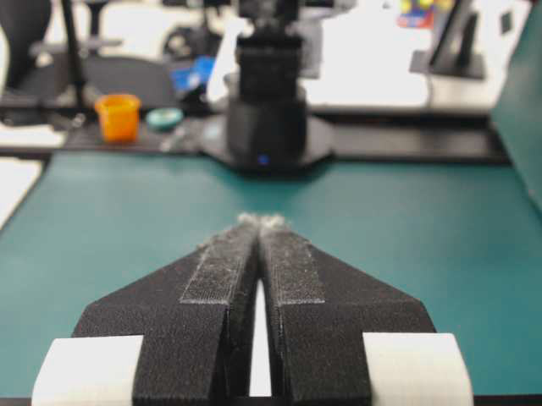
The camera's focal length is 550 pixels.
- Between the point at (x=428, y=282) and the point at (x=467, y=43), which is nearer the lens?
- The point at (x=428, y=282).
- The point at (x=172, y=29): more than 190 inches from the lens or not? Write 1 for yes and 0 for no.
- 0
- Distance of the point at (x=155, y=140) from the lens?
- About 34.9 inches from the camera.
- which is nearer, the point at (x=37, y=52) or the point at (x=349, y=77)
- It's the point at (x=349, y=77).
- From this vantage point, how far off is the point at (x=511, y=129)?
- It's 31.4 inches away.
- Length of the straight line joining the point at (x=511, y=129) and the point at (x=172, y=29)?
- I get 86.7 inches.
